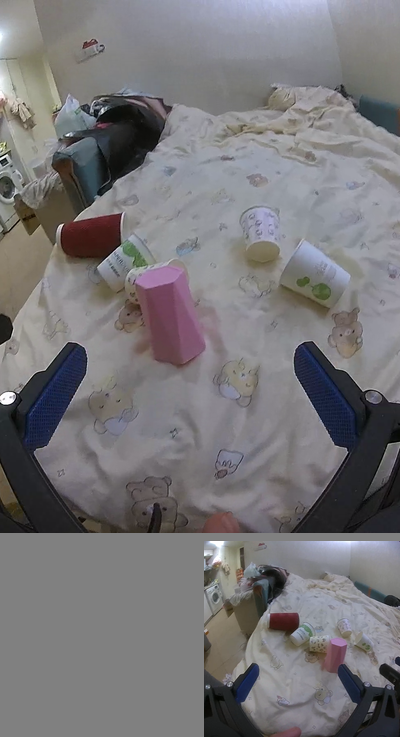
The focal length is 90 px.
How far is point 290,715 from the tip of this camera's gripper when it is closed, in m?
0.139

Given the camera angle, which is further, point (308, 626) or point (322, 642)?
point (308, 626)

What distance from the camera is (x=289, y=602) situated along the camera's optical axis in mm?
569

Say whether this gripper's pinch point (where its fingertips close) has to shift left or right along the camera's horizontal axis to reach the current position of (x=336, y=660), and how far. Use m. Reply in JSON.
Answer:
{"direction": "right", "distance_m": 0.106}

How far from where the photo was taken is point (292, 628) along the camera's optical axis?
0.374m

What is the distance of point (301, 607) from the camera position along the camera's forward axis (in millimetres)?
592

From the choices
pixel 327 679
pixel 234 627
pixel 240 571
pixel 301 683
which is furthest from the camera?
pixel 240 571

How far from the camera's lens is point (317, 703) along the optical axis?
19.2 cm

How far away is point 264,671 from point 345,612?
0.599 metres

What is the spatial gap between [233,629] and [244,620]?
0.582m

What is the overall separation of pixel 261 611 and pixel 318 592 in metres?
0.649

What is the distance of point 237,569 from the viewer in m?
1.980

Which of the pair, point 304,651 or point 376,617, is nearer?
point 304,651

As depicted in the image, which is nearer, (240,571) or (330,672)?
(330,672)

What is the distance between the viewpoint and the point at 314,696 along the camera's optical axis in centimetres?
20.3

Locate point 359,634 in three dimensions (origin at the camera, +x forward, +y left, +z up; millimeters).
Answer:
(371, -266, 20)

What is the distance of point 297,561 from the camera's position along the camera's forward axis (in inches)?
47.77

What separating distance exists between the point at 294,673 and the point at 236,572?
159.34 inches

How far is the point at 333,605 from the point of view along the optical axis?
648mm

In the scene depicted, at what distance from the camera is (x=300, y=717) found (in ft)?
0.516

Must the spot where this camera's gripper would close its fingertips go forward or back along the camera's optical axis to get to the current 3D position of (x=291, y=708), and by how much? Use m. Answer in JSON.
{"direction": "forward", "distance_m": 0.034}

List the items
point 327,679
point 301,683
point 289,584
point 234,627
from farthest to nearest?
point 234,627 > point 289,584 > point 327,679 > point 301,683

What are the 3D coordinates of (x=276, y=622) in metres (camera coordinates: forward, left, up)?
(0.347, 0.100, 0.064)

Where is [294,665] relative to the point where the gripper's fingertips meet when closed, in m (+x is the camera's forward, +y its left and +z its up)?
(0.158, 0.019, -0.052)

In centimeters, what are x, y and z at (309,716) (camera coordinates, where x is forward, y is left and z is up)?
(16.4, -2.1, -18.6)

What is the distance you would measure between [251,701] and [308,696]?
0.452ft

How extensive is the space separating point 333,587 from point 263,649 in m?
1.252
